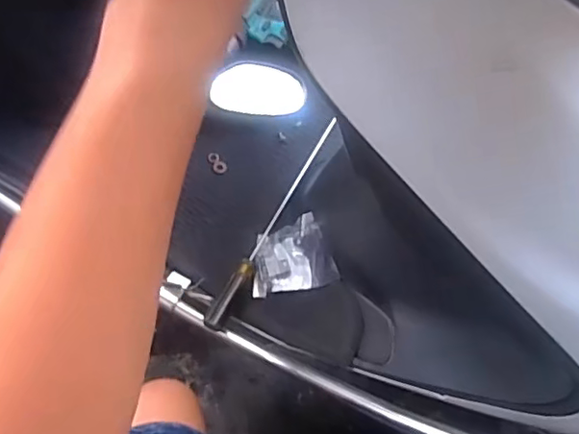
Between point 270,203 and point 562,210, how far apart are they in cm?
52.9

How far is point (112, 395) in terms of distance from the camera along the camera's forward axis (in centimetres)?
24.2

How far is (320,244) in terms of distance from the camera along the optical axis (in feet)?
2.27

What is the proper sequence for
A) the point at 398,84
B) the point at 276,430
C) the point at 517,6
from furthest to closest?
the point at 276,430
the point at 398,84
the point at 517,6

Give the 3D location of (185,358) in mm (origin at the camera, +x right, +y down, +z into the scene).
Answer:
(-172, 234, 968)

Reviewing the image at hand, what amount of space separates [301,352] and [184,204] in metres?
0.26

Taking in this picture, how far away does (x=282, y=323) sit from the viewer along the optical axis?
0.68m

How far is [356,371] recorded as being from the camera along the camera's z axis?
597 millimetres

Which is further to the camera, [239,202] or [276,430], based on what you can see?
[276,430]

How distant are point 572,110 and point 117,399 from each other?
24.6cm

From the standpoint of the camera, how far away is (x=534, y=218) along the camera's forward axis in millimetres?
313

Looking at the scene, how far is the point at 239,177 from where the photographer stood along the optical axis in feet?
2.63

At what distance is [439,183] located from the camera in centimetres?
31.2

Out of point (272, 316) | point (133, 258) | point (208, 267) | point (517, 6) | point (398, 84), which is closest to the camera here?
point (133, 258)

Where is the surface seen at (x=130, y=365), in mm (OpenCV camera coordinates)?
(-68, 63, 249)

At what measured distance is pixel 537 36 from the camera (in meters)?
0.27

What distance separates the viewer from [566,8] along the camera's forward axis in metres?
0.26

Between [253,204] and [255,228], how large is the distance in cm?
3.3

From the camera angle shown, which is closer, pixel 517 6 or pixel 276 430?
pixel 517 6

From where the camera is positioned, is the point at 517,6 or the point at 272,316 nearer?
the point at 517,6

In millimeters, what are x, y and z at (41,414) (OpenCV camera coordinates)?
(-93, 75, 221)

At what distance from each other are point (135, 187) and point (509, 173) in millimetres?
187
